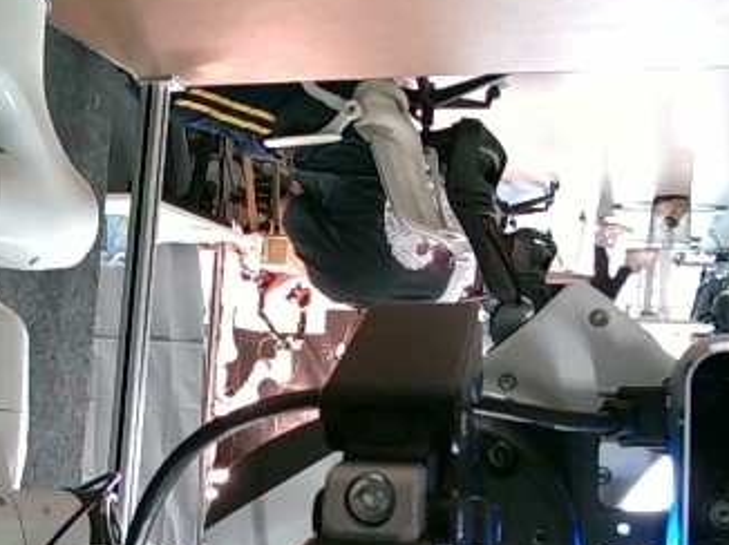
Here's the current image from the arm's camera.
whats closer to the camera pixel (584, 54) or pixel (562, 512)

pixel (562, 512)

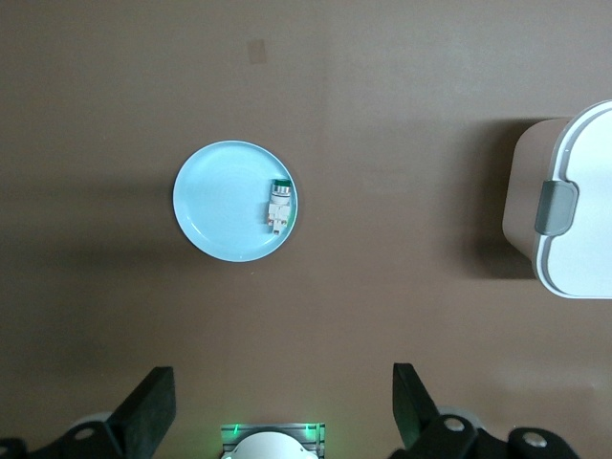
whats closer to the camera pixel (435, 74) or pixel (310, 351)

pixel (435, 74)

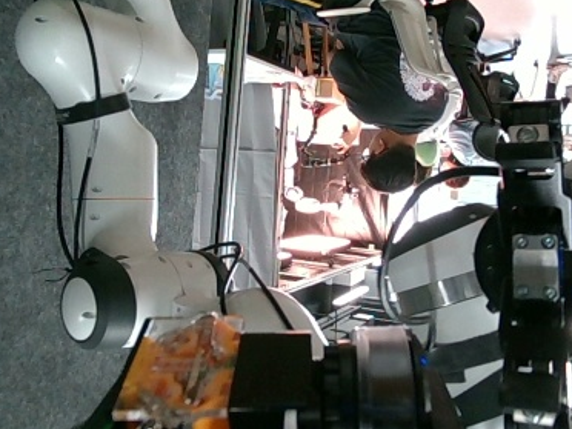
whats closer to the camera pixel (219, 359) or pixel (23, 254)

pixel (219, 359)

